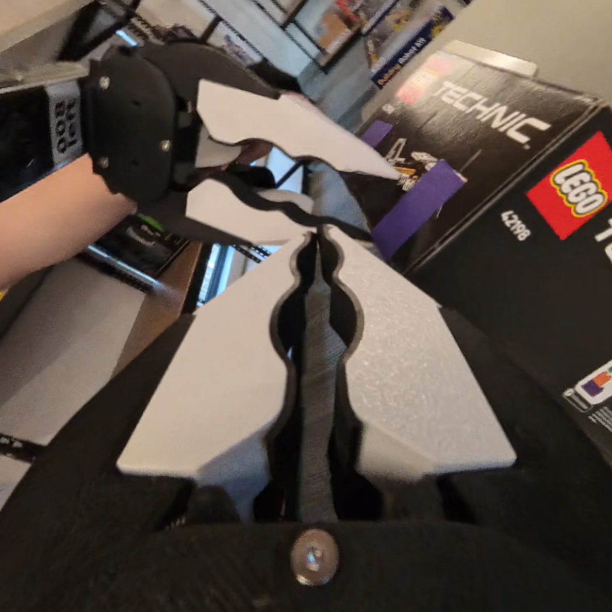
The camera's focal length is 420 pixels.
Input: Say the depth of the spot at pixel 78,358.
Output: 197.6 centimetres.
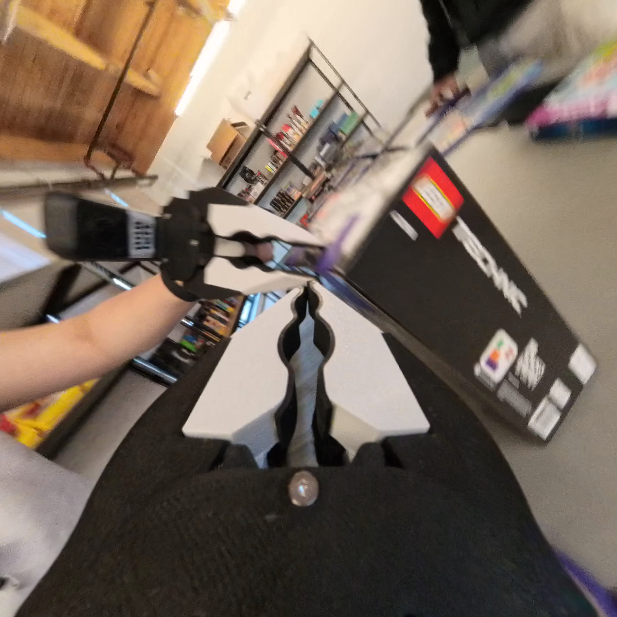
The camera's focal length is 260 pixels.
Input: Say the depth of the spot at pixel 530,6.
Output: 59.7 centimetres.
